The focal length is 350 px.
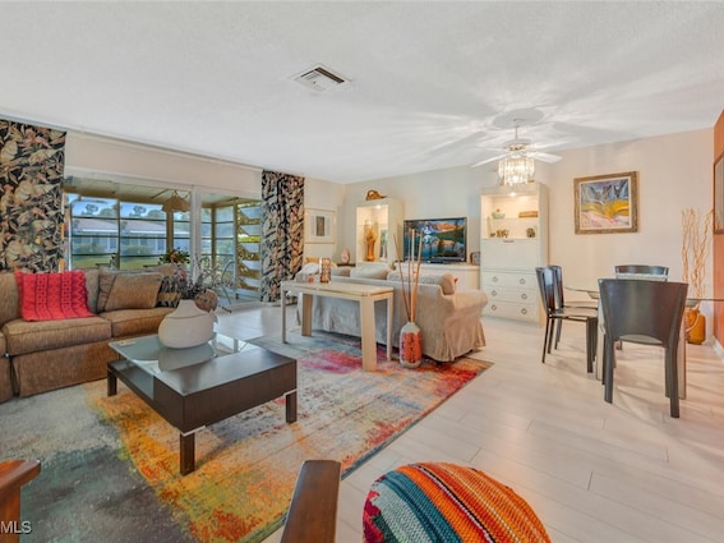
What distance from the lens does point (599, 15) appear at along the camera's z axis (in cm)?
216

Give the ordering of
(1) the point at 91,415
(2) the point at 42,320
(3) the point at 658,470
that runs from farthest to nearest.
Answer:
1. (2) the point at 42,320
2. (1) the point at 91,415
3. (3) the point at 658,470

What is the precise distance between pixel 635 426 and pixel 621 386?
721 mm

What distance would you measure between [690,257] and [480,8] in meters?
4.29

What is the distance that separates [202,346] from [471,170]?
16.8 feet

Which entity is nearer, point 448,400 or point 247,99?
point 448,400

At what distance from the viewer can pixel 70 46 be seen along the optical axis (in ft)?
7.87

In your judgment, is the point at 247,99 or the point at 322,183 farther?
the point at 322,183

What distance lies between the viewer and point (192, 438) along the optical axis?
1.67 m

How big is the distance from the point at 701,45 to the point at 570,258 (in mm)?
3086

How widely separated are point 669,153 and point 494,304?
2.83m

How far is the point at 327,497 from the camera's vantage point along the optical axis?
785 mm

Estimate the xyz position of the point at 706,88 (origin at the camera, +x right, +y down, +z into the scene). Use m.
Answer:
(3.04, -1.61, 3.17)

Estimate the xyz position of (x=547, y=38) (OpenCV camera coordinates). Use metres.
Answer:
(1.24, -1.56, 2.38)

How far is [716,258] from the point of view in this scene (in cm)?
406

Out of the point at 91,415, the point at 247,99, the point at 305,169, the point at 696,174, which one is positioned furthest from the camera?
the point at 305,169

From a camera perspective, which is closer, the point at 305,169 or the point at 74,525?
the point at 74,525

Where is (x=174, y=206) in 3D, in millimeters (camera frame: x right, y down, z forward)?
(-2878, -997, 5254)

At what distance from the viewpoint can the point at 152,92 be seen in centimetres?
312

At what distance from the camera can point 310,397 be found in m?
2.51

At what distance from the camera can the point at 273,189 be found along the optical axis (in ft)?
20.7

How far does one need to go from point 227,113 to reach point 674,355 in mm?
4279

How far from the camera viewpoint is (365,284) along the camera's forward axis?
147 inches
